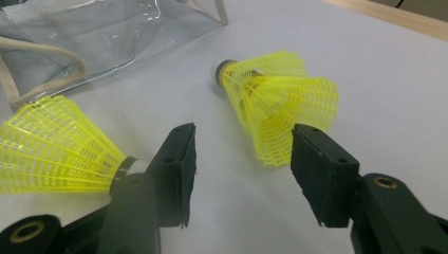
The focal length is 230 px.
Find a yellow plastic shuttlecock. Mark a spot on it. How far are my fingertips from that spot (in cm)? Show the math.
Where the fingertips would meet: pixel (241, 140), depth: about 11.2 cm
Yellow plastic shuttlecock: pixel (61, 158), depth: about 12.4 cm
Ahead = object depth - fingertip depth = 12.4 - 11.2 = 1.2 cm
Right of the fingertips: about -9.7 cm
Down from the fingertips: about 1.1 cm
Straight-line distance = sqrt(ahead^2 + right^2 + down^2) = sqrt(1.2^2 + (-9.7)^2 + 1.1^2) = 9.8 cm
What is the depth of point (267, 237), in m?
0.132
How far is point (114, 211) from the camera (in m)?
0.056
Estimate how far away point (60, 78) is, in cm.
21.9
